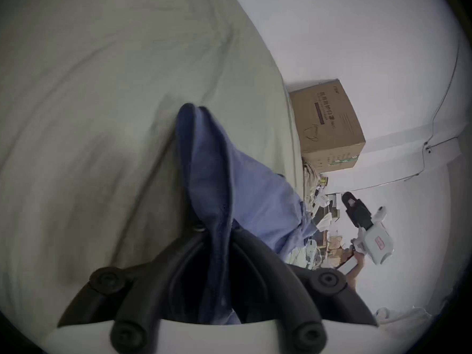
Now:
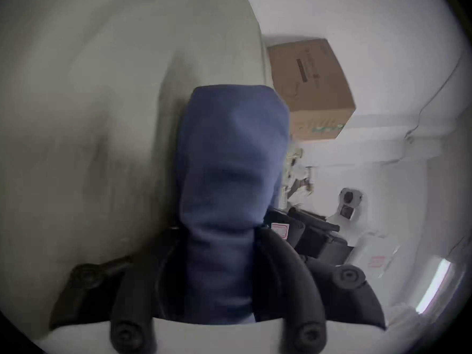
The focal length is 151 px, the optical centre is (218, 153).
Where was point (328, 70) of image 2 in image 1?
[341, 110]
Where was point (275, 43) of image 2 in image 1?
[296, 88]
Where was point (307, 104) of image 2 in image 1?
[325, 144]
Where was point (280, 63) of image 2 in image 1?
[301, 108]
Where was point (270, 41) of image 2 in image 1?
[292, 87]
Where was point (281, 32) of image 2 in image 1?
[301, 79]
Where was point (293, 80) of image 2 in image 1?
[312, 123]
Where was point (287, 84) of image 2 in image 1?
[308, 127]
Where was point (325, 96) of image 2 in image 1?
[339, 135]
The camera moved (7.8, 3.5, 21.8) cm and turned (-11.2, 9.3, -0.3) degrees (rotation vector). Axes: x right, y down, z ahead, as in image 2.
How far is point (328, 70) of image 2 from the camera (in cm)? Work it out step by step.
Match in image 1: (341, 110)
Lens distortion: too large to triangulate
Depth ≈ 67.8 cm
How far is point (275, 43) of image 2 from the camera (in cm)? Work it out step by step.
Match in image 1: (296, 88)
Lens distortion: too large to triangulate
Depth ≈ 87.3 cm
